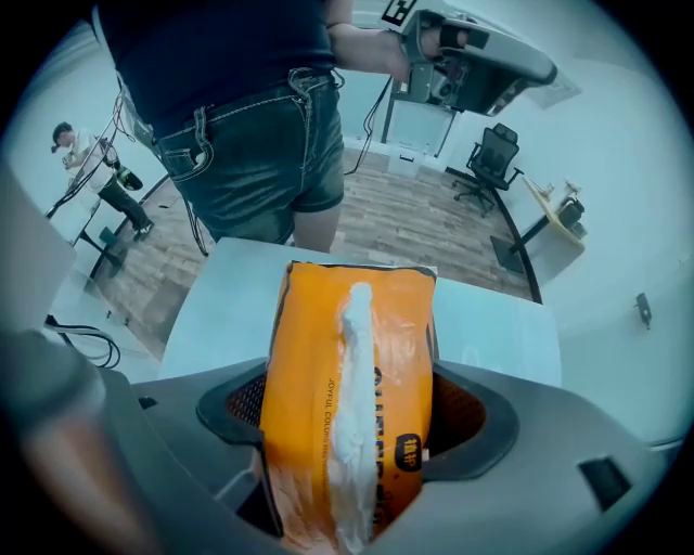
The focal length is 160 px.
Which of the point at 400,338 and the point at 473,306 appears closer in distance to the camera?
the point at 400,338

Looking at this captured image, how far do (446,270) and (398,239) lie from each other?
457mm

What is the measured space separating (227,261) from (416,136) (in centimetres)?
279.1

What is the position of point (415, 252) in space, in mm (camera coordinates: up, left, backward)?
(206, -532, -1240)

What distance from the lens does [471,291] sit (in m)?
0.282

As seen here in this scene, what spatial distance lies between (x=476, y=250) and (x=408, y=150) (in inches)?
54.06

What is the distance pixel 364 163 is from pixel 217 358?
7.814 ft

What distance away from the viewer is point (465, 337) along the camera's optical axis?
0.788ft

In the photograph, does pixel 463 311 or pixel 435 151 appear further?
pixel 435 151

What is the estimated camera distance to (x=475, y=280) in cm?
116.0

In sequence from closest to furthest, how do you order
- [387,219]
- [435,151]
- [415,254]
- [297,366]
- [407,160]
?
[297,366]
[415,254]
[387,219]
[407,160]
[435,151]

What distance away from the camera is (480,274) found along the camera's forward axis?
1.190 m

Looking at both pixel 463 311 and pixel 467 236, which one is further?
pixel 467 236

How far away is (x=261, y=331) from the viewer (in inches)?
9.32

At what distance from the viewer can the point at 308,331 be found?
7.0cm

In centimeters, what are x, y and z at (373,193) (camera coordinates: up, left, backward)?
(86.7, -25.3, -156.1)

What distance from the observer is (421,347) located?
6.8 centimetres

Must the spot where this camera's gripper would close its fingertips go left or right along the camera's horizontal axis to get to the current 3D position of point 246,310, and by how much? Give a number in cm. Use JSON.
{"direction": "left", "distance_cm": 16.6}

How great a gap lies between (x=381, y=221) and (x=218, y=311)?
4.442 feet

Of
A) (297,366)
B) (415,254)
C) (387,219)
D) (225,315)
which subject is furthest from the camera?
(387,219)

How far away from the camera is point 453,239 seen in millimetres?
1354

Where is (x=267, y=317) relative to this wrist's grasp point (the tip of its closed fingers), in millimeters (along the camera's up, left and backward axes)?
(-11, 126, -141)

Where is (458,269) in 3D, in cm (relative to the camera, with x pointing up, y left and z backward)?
(7.0, -89.2, -119.4)

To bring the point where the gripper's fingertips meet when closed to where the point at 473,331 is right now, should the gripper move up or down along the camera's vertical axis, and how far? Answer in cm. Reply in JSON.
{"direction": "down", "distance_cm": 4.3}

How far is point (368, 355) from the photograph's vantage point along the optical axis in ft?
0.207

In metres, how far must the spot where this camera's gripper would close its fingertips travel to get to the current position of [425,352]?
0.060

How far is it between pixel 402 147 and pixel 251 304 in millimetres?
2236
